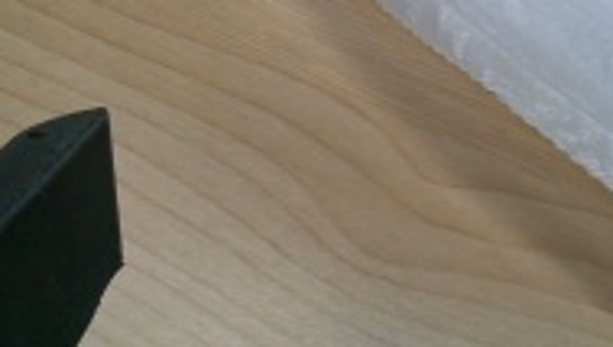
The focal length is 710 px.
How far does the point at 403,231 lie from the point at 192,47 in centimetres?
8.0

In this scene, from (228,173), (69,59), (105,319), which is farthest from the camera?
(69,59)

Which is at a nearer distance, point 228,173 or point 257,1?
point 228,173

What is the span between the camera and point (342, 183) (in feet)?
0.56

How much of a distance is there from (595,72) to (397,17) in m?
0.06

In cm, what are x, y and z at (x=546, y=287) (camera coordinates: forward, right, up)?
(15.4, 5.2, -2.4)

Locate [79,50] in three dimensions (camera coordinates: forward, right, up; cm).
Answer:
(19.4, -6.3, 3.4)

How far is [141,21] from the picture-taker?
202 mm

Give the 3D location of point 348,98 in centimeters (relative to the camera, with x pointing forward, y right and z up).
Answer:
(18.5, 1.1, 2.0)

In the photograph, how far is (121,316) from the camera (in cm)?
14.8

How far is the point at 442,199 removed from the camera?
0.17m

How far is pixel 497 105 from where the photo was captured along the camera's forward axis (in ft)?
0.61

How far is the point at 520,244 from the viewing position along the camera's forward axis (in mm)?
160

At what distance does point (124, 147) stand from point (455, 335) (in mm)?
89

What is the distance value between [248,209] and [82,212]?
0.252 ft

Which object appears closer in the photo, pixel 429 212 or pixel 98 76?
pixel 429 212

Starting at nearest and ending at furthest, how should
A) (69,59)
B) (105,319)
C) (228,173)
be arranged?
1. (105,319)
2. (228,173)
3. (69,59)

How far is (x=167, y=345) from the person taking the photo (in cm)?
14.5

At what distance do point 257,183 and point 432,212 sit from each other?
1.64 inches

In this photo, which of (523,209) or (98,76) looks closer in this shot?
(523,209)

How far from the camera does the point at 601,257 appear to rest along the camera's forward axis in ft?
0.52

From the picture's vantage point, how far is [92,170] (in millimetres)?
92

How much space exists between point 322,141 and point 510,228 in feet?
0.16
